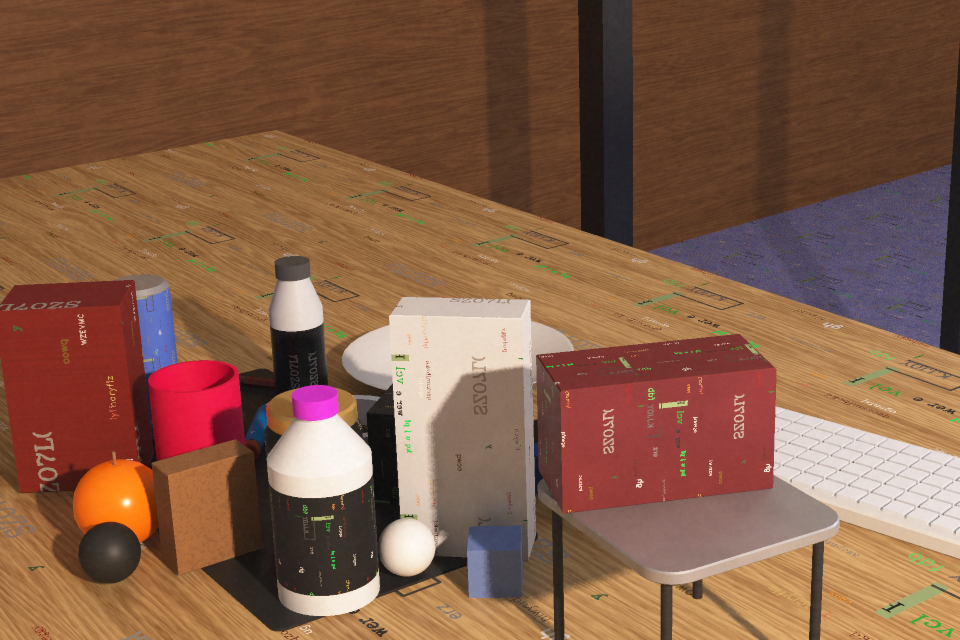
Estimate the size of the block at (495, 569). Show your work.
Real span ≈ 4.8 cm
Opposite edges: (495, 526), (495, 597)
Span in pixels = 597 − 526 = 71 px
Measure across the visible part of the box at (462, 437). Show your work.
Real span ≈ 18.6 cm
Opposite edges: (459, 298), (466, 557)
Span in pixels = √((466 − 459)² + (557 − 298)²) = 259 px
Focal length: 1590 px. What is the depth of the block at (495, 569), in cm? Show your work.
Depth = focal length × real span ÷ span in pixels = 1590 × 4.8 ÷ 71 = 107.5 cm
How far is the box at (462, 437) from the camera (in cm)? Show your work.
Depth = focal length × real span ÷ span in pixels = 1590 × 18.6 ÷ 259 = 114.2 cm
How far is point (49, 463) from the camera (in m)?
1.242
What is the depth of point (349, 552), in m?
1.044
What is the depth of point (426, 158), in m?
4.133
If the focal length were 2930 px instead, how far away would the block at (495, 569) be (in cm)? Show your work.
Depth = focal length × real span ÷ span in pixels = 2930 × 4.8 ÷ 71 = 198.1 cm
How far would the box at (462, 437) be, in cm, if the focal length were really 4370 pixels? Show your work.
Depth = focal length × real span ÷ span in pixels = 4370 × 18.6 ÷ 259 = 313.8 cm
